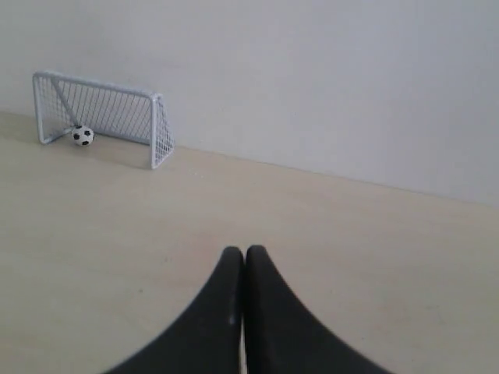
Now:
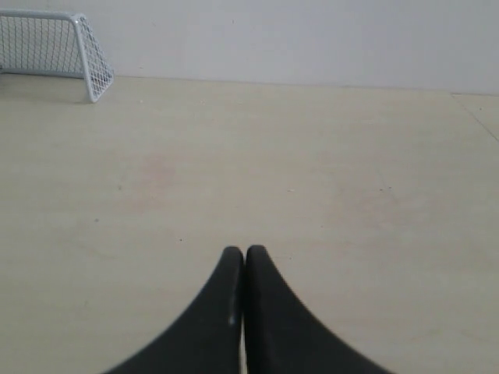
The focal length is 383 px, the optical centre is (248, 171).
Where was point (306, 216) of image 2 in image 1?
[346, 323]
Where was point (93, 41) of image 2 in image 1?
[163, 116]
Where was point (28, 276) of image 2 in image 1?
[68, 340]
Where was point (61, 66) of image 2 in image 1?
[133, 132]
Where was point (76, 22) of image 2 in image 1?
[154, 100]
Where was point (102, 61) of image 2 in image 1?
[168, 133]
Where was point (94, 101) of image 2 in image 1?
[154, 168]
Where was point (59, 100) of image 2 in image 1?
[123, 163]
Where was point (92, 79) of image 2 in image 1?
[156, 148]
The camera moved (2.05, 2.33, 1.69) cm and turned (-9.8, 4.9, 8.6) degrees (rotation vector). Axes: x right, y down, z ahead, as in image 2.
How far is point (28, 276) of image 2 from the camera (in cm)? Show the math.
In image 1: (68, 340)
Lens distortion: small
Without the rotation = (68, 340) rotated by (9.8, -4.9, -8.6) degrees = (62, 298)
Parallax in x = 62 - 28 = 34 px
Pixels from centre = 62 - 248 = -186 px
Depth = (focal length * move right - pixels from centre * move ahead) / parallax = (383 * 2.05 - (-186) * 1.69) / 34 = (785.15 - (-314.34)) / 34 = 1099.49 / 34 = 32.3 cm
